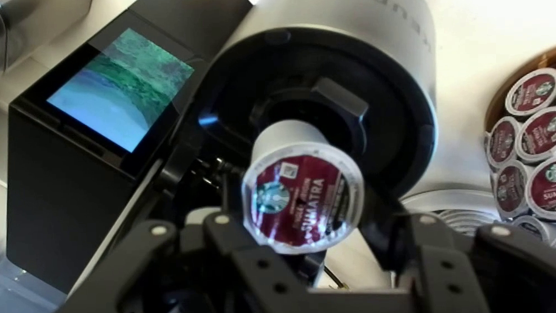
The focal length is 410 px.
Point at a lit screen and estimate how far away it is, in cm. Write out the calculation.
Pixel: (120, 89)
Edge pixels: (90, 61), (161, 115)
Size in the image = √((161 - 90)² + (115 - 61)²) = 89 px
Real size ≈ 5.6 cm
Distance = focal length · real size / size in the image = 410 · 5.6 / 89 = 25.8 cm
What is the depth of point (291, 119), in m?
0.192
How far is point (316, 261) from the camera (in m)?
0.231
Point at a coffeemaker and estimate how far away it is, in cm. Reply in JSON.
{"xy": [349, 5], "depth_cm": 18.2}
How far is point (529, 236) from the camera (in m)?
0.116
